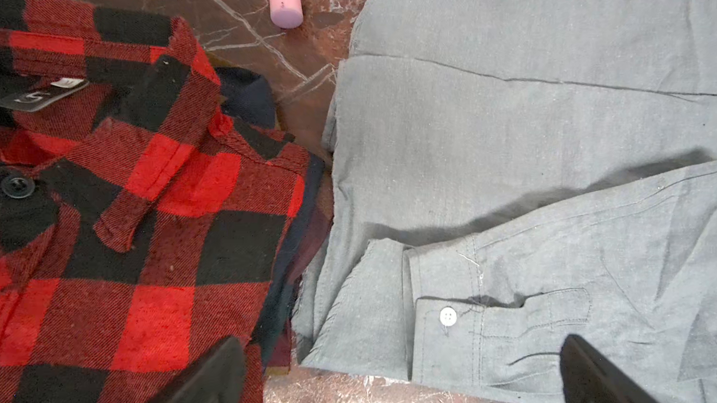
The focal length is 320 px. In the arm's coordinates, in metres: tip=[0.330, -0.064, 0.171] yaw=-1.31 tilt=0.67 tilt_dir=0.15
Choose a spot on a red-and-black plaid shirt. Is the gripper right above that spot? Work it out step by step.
Red-and-black plaid shirt: at (101, 275)
Spot straight below the gripper: (380, 289)
Error right in the picture ≈ -0.150 m
Error up in the picture ≈ 0.016 m
Picture right, in the arm's axes = (cos(yaw), sin(yaw)) = (cos(-1.31), sin(-1.31)) = (0.258, -0.966)
Picture up, in the arm's axes = (-sin(yaw), cos(yaw)) = (0.966, 0.258)
Move = error right · picture right + error up · picture up = -0.150 · (0.258, -0.966) + 0.016 · (0.966, 0.258) = (-0.023, 0.149) m
New position = tip + move = (0.330, -0.064) + (-0.023, 0.149) = (0.307, 0.085) m
Length of the move = √((-0.023)² + 0.149²) = 0.151 m
Lined up (within 0.02 m)? 0.151 ≥ 0.02, so no
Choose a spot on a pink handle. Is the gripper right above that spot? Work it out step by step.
Pink handle: at (286, 12)
Spot straight below the gripper: (380, 289)
Error right in the picture ≈ -0.078 m
Error up in the picture ≈ 0.203 m
Picture right, in the arm's axes = (cos(yaw), sin(yaw)) = (cos(-1.31), sin(-1.31)) = (0.258, -0.966)
Picture up, in the arm's axes = (-sin(yaw), cos(yaw)) = (0.966, 0.258)
Move = error right · picture right + error up · picture up = -0.078 · (0.258, -0.966) + 0.203 · (0.966, 0.258) = (0.176, 0.128) m
New position = tip + move = (0.330, -0.064) + (0.176, 0.128) = (0.506, 0.064) m
Length of the move = √(0.176² + 0.128²) = 0.218 m
Lined up (within 0.02 m)? 0.218 ≥ 0.02, so no
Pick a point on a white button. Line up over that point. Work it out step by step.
White button: at (448, 315)
Spot straight below the gripper: (380, 289)
Error right in the picture ≈ 0.049 m
Error up in the picture ≈ -0.018 m
Picture right, in the arm's axes = (cos(yaw), sin(yaw)) = (cos(-1.31), sin(-1.31)) = (0.258, -0.966)
Picture up, in the arm's axes = (-sin(yaw), cos(yaw)) = (0.966, 0.258)
Move = error right · picture right + error up · picture up = 0.049 · (0.258, -0.966) + (-0.018) · (0.966, 0.258) = (-0.005, -0.052) m
New position = tip + move = (0.330, -0.064) + (-0.005, -0.052) = (0.325, -0.116) m
Length of the move = √((-0.005)² + (-0.052)²) = 0.052 m
Lined up to begin with (within 0.02 m)? 0.052 ≥ 0.02, so no
